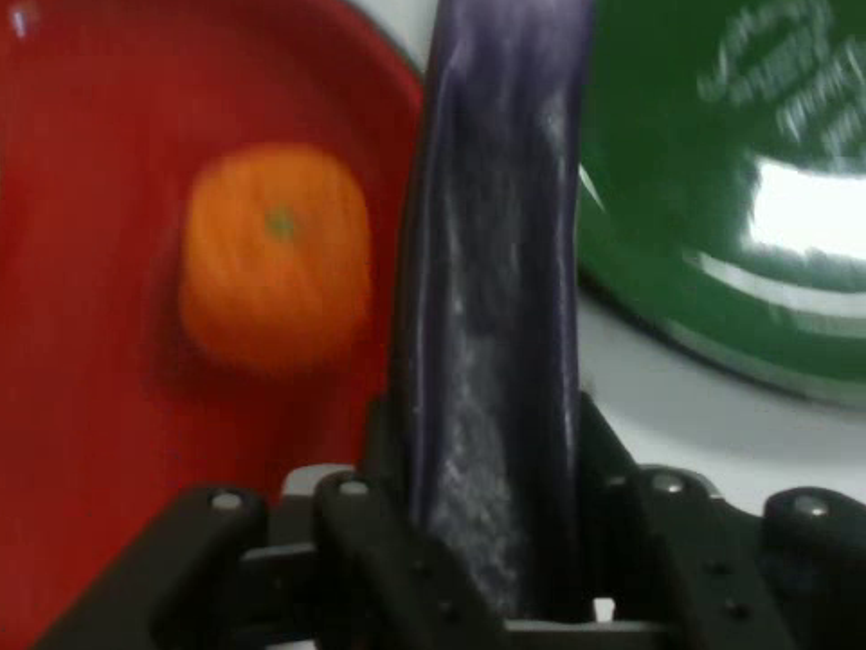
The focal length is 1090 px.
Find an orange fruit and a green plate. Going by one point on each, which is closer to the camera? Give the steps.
Orange fruit: at (274, 260), depth ≈ 27.9 cm
Green plate: at (724, 80), depth ≈ 33.5 cm
Depths: 27.9 < 33.5
Answer: orange fruit
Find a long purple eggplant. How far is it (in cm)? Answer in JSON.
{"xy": [501, 222], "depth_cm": 16.6}
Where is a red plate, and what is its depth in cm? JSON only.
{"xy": [78, 62], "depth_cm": 36.0}
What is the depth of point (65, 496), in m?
0.321
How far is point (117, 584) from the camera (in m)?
0.114
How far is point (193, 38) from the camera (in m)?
0.354
